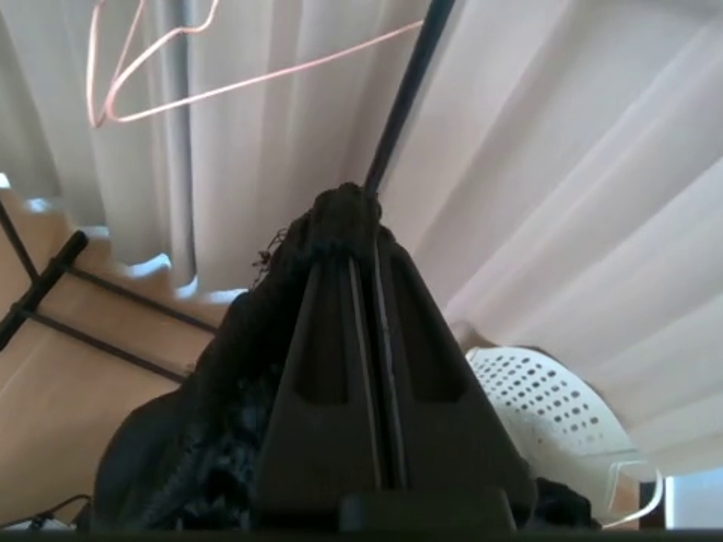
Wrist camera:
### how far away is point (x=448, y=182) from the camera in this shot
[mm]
~911 millimeters

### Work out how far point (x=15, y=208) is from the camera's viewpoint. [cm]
~142.2 centimeters

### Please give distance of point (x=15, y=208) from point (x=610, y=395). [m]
~1.731 meters

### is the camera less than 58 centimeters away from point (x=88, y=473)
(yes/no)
no

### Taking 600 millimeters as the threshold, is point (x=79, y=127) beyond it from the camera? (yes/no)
yes

